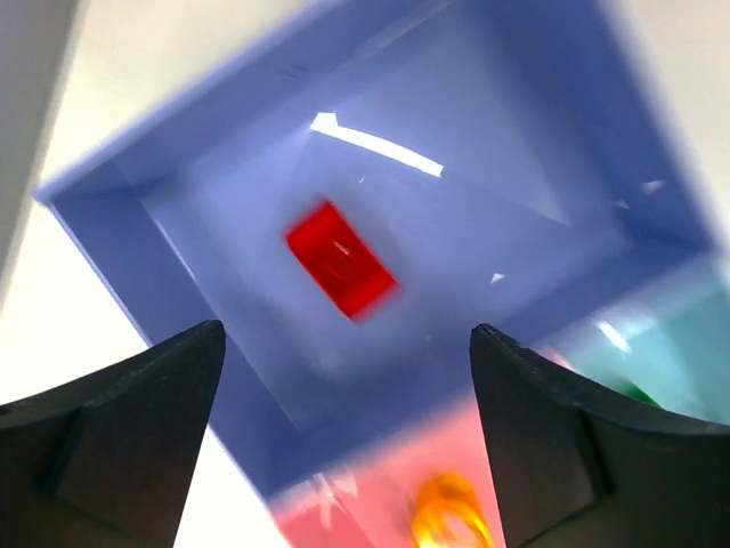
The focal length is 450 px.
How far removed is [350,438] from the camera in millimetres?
213

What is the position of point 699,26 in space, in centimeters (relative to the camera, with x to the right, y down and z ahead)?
(17.1, -12.8, 22.3)

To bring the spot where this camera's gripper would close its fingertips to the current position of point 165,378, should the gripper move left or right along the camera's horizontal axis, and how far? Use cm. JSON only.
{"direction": "left", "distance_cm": 4.1}

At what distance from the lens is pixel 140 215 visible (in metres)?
0.23

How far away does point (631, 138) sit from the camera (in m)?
0.19

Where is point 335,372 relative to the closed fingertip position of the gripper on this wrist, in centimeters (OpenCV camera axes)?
(-0.9, 3.5, 10.6)

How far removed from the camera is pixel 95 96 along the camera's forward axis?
0.763 feet

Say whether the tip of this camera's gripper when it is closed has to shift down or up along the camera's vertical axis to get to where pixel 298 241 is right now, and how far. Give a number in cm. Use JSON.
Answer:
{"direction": "up", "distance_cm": 3.7}

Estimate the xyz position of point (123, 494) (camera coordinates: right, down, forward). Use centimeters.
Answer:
(-4.8, 4.3, 8.9)

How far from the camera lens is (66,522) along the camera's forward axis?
7.4cm

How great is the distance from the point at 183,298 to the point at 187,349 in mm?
117

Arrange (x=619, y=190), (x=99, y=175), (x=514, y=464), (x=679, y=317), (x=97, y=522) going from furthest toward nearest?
1. (x=679, y=317)
2. (x=619, y=190)
3. (x=99, y=175)
4. (x=514, y=464)
5. (x=97, y=522)

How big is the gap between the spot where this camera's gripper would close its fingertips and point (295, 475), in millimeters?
94

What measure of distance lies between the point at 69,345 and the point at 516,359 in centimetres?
26.0

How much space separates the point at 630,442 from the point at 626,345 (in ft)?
0.73

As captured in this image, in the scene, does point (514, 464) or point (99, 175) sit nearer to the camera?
point (514, 464)

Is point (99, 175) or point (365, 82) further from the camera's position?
point (365, 82)

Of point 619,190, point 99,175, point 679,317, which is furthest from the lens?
point 679,317

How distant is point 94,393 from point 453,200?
19.3 cm

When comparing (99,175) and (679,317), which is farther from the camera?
(679,317)

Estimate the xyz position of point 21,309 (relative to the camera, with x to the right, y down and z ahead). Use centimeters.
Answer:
(-19.8, 1.7, 25.6)

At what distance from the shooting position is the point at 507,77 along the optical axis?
225mm

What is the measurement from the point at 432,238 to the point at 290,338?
97 mm

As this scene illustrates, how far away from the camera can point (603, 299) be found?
0.659 feet

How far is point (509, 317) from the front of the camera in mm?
245

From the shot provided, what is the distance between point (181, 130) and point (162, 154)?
0.03 m

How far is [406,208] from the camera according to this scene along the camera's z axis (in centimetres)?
23.9
